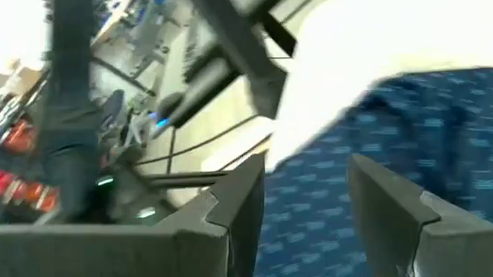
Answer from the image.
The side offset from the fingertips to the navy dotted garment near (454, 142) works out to eight centimetres to the right.
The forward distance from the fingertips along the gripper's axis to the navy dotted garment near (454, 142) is three centimetres.
